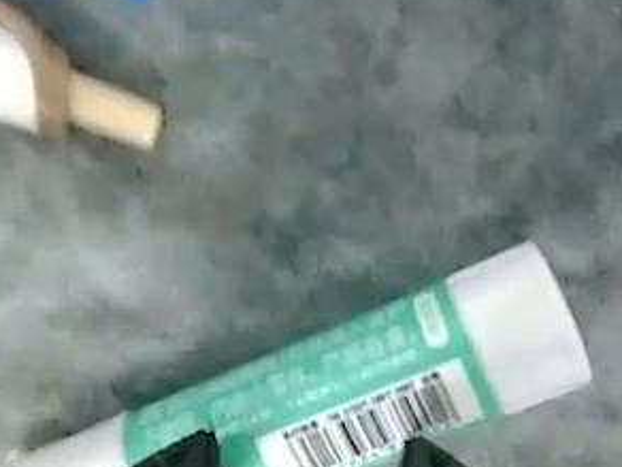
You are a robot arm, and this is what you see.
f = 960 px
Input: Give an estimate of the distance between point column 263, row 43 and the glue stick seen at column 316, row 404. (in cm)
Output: 4.4 cm.
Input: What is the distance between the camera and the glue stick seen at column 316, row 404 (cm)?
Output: 11.6 cm.
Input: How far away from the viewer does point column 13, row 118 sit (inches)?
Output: 4.5 in.
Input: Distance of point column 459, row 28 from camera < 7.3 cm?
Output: No.
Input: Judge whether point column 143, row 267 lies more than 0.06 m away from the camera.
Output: Yes.
